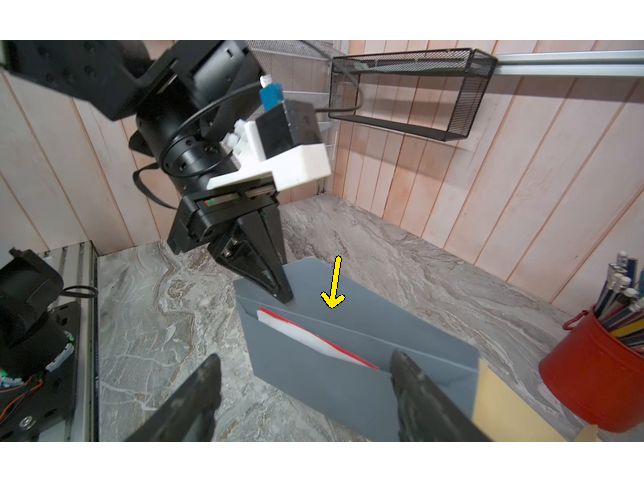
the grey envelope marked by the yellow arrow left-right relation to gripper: right
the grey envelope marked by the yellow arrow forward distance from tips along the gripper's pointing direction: 3.0 in
